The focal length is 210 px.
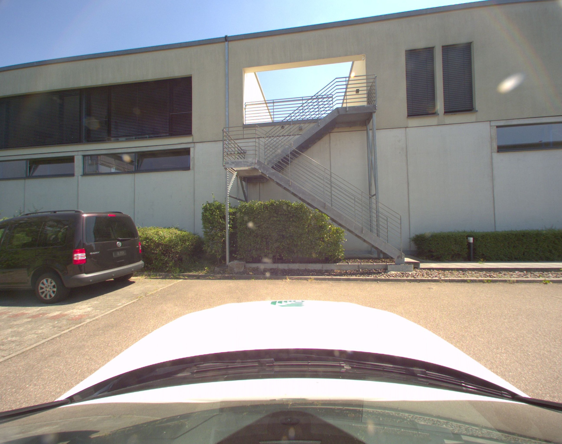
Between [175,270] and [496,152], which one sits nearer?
[175,270]

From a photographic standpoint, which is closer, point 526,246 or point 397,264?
point 397,264

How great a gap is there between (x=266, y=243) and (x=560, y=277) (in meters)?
7.20

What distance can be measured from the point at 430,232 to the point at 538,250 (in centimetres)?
289

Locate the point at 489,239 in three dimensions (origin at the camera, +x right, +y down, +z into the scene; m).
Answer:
(6.30, 0.55, 6.49)

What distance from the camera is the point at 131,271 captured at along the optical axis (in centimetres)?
512

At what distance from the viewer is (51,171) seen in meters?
12.8

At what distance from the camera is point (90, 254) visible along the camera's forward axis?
4453 millimetres

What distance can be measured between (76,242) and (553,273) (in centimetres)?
1104

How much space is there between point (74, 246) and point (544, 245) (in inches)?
480

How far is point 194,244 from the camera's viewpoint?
7366mm

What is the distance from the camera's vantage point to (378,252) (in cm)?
704

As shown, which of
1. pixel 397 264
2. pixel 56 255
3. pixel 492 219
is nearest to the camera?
pixel 56 255

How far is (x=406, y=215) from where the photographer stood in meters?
7.98

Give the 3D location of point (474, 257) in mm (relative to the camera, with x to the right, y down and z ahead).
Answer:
(6052, 1171, 6717)

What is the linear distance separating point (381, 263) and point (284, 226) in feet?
9.57

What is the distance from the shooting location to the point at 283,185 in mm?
6271

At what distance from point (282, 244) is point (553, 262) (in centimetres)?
764

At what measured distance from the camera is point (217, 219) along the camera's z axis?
653 centimetres

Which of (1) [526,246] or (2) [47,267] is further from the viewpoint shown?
(1) [526,246]

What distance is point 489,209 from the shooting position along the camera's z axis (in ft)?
25.0

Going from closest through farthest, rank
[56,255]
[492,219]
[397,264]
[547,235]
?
1. [56,255]
2. [397,264]
3. [547,235]
4. [492,219]

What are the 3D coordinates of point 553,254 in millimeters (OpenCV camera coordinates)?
(8030, 993, 6281)
